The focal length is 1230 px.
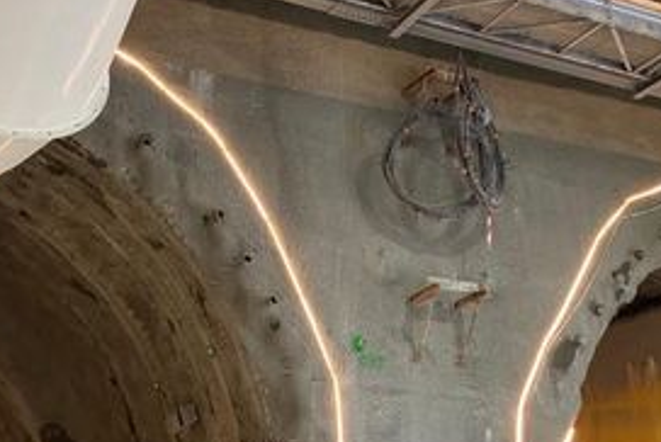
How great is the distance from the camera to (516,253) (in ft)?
32.4

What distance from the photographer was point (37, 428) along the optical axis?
12200 mm

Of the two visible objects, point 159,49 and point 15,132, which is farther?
point 159,49

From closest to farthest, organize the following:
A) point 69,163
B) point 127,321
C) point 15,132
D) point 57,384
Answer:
point 15,132 < point 69,163 < point 127,321 < point 57,384

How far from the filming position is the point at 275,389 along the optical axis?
28.1 feet

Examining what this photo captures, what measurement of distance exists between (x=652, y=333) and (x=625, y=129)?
374 cm

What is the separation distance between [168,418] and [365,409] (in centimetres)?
204

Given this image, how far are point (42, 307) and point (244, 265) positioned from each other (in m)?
3.16

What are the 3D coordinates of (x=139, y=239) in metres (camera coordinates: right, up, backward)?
(-1.37, -0.13, -8.84)

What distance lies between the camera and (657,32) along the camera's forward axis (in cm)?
946

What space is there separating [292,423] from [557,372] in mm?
2395

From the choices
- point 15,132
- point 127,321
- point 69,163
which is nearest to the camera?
point 15,132

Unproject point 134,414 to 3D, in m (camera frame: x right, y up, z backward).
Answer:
(-1.71, -1.69, -10.70)

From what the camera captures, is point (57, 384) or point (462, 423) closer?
point (462, 423)

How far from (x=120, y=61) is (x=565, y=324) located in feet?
13.2

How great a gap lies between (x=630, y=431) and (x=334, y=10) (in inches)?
263

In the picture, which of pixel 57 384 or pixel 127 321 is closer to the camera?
pixel 127 321

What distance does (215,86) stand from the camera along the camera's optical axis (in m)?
9.12

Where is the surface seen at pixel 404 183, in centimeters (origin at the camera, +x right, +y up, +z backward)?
(58, 29, -962)

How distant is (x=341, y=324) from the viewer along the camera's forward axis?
894 cm

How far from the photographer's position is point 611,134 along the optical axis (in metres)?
10.8

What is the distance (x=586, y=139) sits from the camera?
10.6 meters

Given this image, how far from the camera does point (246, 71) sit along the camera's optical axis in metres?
9.31
